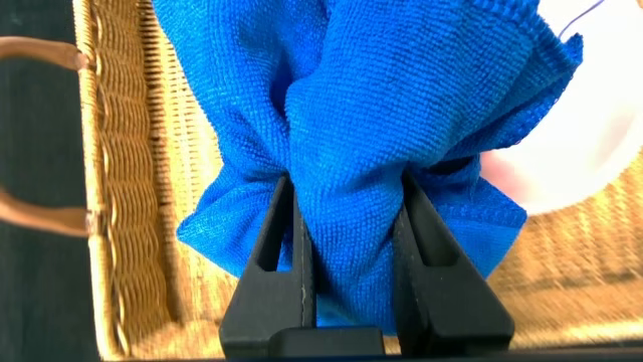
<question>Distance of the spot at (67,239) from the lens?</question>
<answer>That's 10.8 in.</answer>
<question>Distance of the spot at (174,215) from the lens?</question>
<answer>That's 10.1 in.</answer>
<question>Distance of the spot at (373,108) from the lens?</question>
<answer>That's 3.0 in.</answer>
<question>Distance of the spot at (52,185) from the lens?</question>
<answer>That's 10.9 in.</answer>
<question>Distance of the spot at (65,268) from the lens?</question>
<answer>That's 10.7 in.</answer>
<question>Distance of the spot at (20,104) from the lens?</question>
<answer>That's 11.0 in.</answer>
